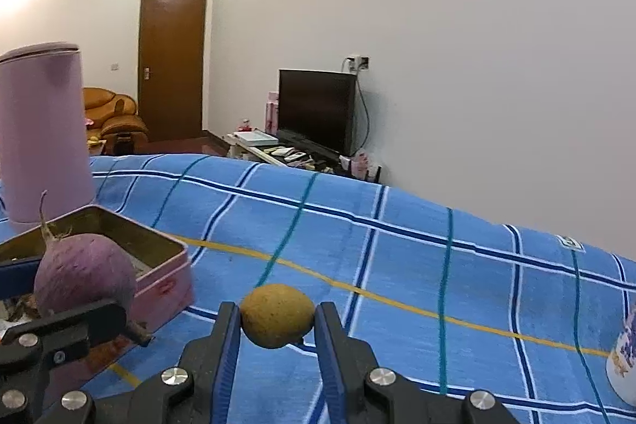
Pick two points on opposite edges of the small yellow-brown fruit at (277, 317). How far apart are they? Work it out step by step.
Physical size ≈ 2.4 cm
Opposite edges: (275, 284), (280, 346)
Apparent size = √((280 − 275)² + (346 − 284)²) = 62 px
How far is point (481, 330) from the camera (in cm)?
23.5
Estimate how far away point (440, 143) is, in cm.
131.7
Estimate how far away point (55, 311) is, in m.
0.117
